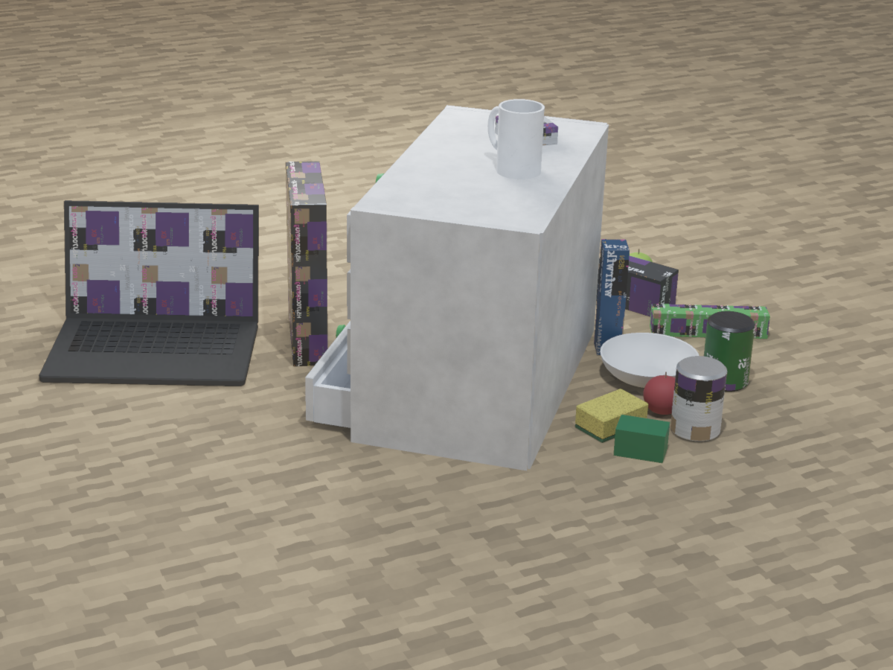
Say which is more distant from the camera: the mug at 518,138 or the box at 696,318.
box
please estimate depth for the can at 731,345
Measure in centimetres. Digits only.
252
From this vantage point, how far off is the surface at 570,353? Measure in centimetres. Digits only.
254
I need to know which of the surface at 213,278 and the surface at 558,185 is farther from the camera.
surface at 213,278
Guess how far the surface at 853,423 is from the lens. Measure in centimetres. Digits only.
248
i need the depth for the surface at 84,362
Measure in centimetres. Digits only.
257
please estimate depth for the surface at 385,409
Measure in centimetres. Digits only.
235
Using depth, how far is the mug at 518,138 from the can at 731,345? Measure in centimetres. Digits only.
49
